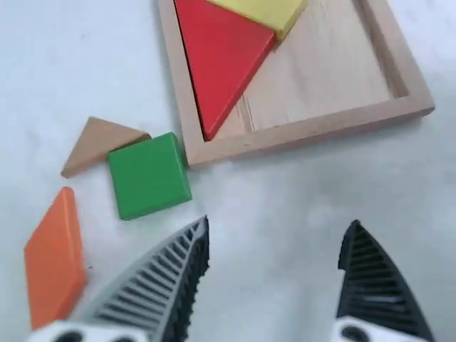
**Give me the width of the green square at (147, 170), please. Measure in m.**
A grasp on the green square at (147, 170) requires a jaw opening of about 0.034 meters.

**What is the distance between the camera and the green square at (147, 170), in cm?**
The range from the camera to the green square at (147, 170) is 15.2 centimeters.

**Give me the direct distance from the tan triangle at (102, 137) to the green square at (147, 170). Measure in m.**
The actual distance between the tan triangle at (102, 137) and the green square at (147, 170) is close to 0.031 meters.

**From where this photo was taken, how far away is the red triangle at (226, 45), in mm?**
The estimated depth of the red triangle at (226, 45) from the camera is 167 millimeters.

